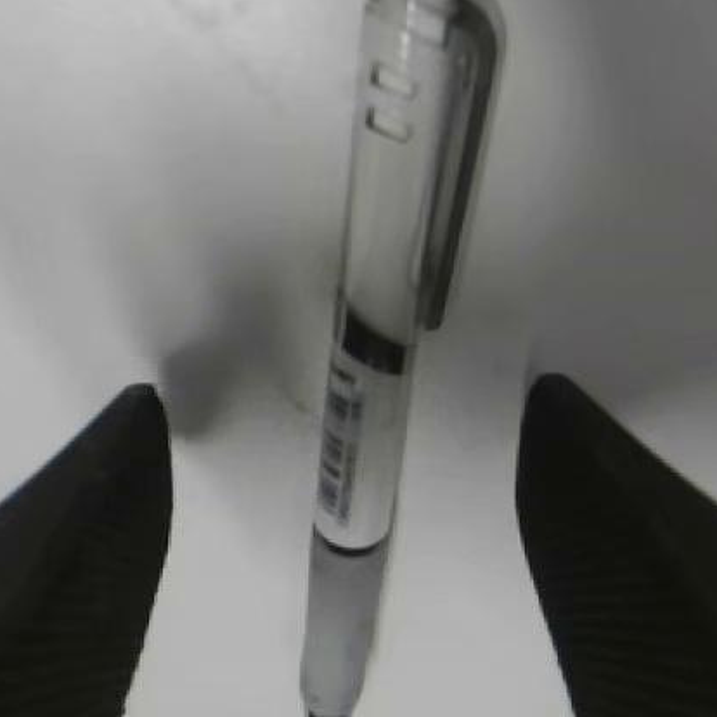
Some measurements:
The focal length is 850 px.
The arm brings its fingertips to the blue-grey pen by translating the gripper 0.4 inches right, 2.2 inches up and 0.1 inches back.
